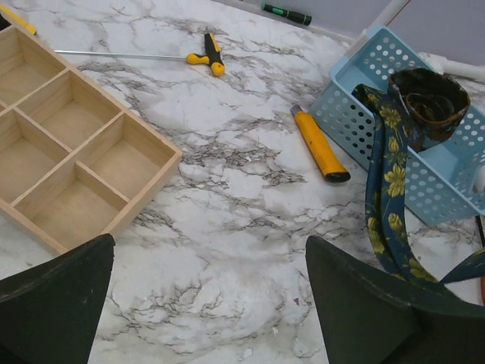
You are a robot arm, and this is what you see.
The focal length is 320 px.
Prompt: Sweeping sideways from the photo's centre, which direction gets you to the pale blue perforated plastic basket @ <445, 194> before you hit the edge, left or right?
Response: right

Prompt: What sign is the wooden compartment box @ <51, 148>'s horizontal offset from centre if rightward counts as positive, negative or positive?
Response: negative

